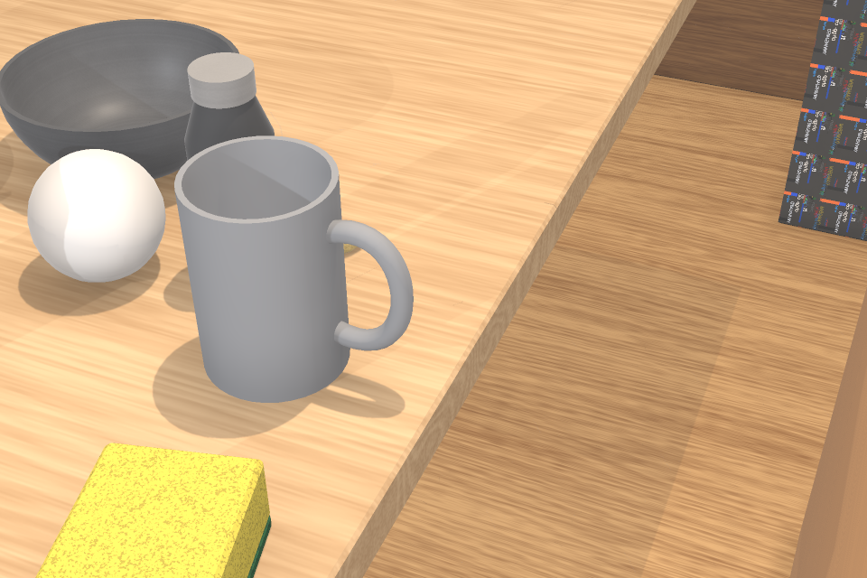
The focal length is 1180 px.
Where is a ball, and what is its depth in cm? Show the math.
Location: (96, 216)
Edge pixels: (48, 167), (145, 264)
Span in the image = sqrt((145 - 48)**2 + (264 - 167)**2) = 137 px
Actual span ~ 6.5 cm
Depth = focal length * actual span / span in the image = 1180 * 6.5 / 137 = 56.0 cm
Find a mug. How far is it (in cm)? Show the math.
Location: (277, 267)
Edge pixels: (276, 136), (319, 390)
Span in the image = sqrt((319 - 276)**2 + (390 - 136)**2) = 258 px
Actual span ~ 11.6 cm
Depth = focal length * actual span / span in the image = 1180 * 11.6 / 258 = 53.1 cm
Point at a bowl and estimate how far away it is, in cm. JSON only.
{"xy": [108, 90], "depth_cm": 72.9}
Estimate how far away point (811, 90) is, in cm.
199.9
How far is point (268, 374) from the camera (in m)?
0.523
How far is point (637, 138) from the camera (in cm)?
241.5
